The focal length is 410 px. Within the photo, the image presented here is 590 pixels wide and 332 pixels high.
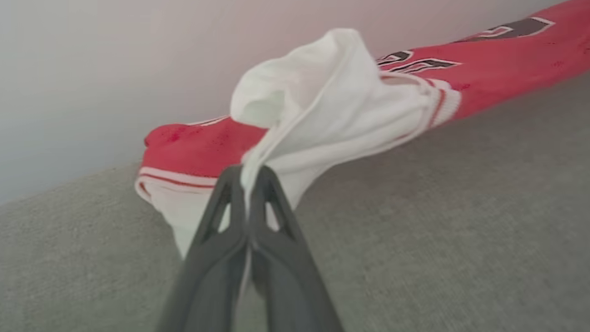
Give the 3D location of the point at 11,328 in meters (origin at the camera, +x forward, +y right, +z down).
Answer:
(0.206, -0.146, 0.084)

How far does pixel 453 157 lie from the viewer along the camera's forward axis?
0.236m

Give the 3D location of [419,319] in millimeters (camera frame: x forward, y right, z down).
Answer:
(192, 53, 65)

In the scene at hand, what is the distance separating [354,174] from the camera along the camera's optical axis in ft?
0.780

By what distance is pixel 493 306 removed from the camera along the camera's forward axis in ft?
0.632

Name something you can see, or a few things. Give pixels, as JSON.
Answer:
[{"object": "white sleeve", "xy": [332, 105]}]

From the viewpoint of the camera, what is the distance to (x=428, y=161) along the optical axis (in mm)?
236

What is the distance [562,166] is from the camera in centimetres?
22.6

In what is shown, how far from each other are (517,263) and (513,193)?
3.7 cm

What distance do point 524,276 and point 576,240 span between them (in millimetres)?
32

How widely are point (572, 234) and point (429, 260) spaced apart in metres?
0.067

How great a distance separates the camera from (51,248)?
0.231 m

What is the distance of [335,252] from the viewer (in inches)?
8.37

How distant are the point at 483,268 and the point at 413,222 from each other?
0.117 feet

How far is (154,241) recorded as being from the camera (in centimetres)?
22.7
